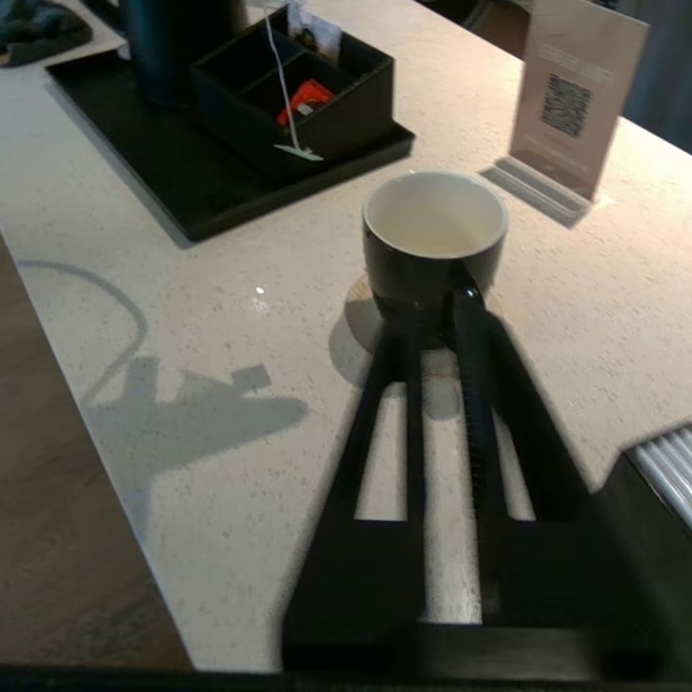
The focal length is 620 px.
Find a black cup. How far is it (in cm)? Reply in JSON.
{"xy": [433, 214], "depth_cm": 41.8}
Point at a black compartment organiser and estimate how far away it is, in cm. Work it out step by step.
Position in the image: (233, 113)
Opposite edges: (212, 133), (379, 51)
Apparent span = √((379 − 212)² + (133 − 51)²) = 186 px
Physical span ≈ 17.9 cm
Depth = focal length × physical span ÷ apparent span = 620 × 17.9 ÷ 186 = 59.7 cm
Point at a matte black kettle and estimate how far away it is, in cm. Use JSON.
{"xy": [178, 30], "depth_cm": 59.4}
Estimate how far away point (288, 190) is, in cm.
53.5
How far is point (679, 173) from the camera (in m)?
0.59
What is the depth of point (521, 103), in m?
0.55
